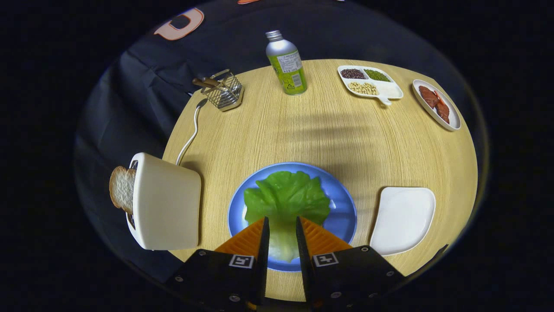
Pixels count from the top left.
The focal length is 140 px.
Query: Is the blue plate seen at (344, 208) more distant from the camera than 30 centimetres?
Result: no
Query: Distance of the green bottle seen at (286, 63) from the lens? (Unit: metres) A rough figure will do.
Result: approximately 0.21 metres
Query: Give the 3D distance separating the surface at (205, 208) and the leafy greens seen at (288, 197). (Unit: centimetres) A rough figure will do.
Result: approximately 21 centimetres
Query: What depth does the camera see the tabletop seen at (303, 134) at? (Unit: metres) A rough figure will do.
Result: approximately 0.27 metres
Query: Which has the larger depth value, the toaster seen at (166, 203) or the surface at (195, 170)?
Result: the surface at (195, 170)
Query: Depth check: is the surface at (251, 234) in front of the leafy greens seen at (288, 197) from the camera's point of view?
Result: yes
